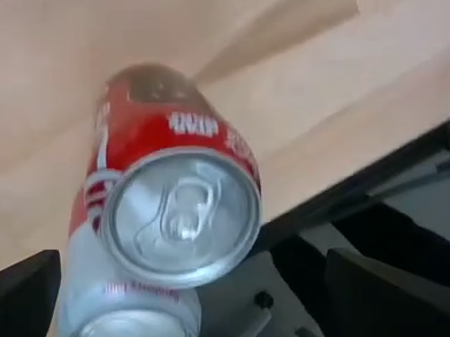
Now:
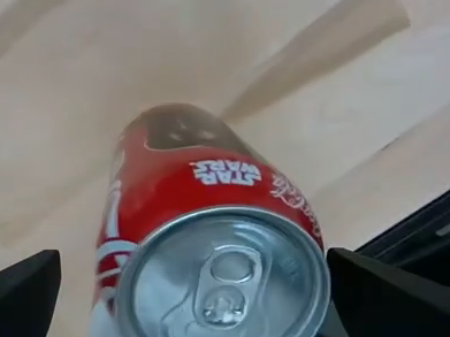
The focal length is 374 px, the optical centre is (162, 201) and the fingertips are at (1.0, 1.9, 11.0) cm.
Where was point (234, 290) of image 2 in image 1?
[191, 214]
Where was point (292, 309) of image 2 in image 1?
[233, 232]
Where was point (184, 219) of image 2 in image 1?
[159, 157]
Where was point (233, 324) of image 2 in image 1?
[188, 241]
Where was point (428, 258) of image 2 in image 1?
[355, 215]
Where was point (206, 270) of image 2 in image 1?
[172, 198]
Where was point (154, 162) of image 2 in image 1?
[136, 112]
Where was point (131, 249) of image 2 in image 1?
[116, 178]
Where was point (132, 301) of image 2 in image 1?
[114, 219]
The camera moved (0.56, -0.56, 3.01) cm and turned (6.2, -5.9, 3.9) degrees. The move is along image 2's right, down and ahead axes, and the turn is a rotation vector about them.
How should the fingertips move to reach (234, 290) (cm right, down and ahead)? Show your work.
Match in image 1: (191, 214)
Lens distortion: small
Without the rotation = (191, 214) rotated by (-6.2, 5.9, -3.9) degrees = (233, 252)
Shift in y = 252 - 290 = -38 px
Pixels from centre = 252 - 201 = 51 px
Depth = (focal length × move down - pixels from centre × move ahead) / shift = (374 × (-0.56) - 51 × 3.01) / (-38) = (-209.44 - 153.51) / (-38) = -362.95 / (-38) = 9.6 cm
Right of the camera = (x - centre x) × depth / focal length = (234 - 162) × 9.6 / 374 = 1.8 cm
Down from the camera = (y - centre y) × depth / focal length = (290 - 201) × 9.6 / 374 = 2.3 cm
From the fingertips = (right, down, depth) - fingertips = (1.8, 2.3, 9.6) - (1.0, 1.9, 11.0) = (0.8, 0.4, -1.4) cm
If I closed now, would that point be between the fingertips? yes
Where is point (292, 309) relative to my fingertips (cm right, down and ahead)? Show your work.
Match in image 1: (233, 232)
Lens distortion: small
Without the rotation = (233, 232) rotated by (-6.2, 5.9, -3.9) degrees = (279, 268)
Shift in y = 268 - 309 = -41 px
Pixels from centre = 268 - 201 = 67 px
Depth = (focal length × move down - pixels from centre × move ahead) / shift = (374 × (-0.56) - 67 × 3.01) / (-41) = (-209.44 - 201.67) / (-41) = -411.11 / (-41) = 10.0 cm
Right of the camera = (x - centre x) × depth / focal length = (292 - 162) × 10.0 / 374 = 3.5 cm
Down from the camera = (y - centre y) × depth / focal length = (309 - 201) × 10.0 / 374 = 2.9 cm
From the fingertips = (right, down, depth) - fingertips = (3.5, 2.9, 10.0) - (1.0, 1.9, 11.0) = (2.5, 1.0, -1.0) cm
If I closed now, would that point be between the fingertips? maybe
